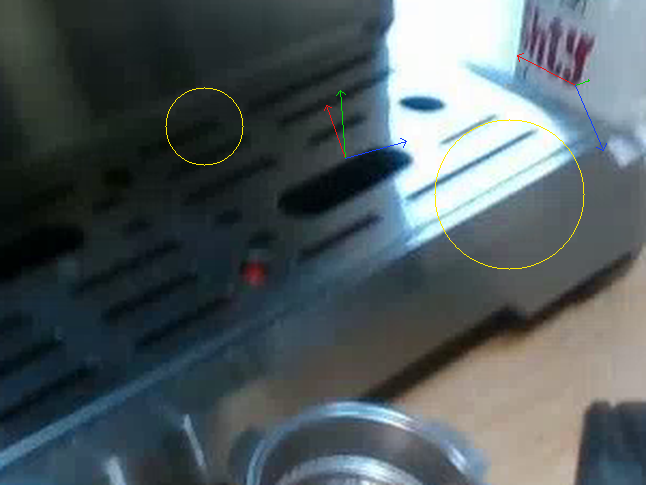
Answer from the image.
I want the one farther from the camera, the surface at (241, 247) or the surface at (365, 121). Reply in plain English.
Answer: the surface at (365, 121)
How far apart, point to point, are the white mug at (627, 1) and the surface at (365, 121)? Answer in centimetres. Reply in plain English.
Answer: Just about 12.1 centimeters.
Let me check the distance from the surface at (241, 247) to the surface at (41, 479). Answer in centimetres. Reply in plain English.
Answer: I get 10.6 centimeters.
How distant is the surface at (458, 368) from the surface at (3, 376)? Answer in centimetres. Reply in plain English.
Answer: Just about 16.2 centimeters.
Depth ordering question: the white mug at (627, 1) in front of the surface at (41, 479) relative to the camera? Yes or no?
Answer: no
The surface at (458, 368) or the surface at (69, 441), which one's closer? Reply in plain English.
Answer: It's the surface at (69, 441).
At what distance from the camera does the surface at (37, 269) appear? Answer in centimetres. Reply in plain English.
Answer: Looks like 38.1 centimeters.
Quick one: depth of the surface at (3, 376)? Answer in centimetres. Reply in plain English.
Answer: Approximately 34.3 centimeters.
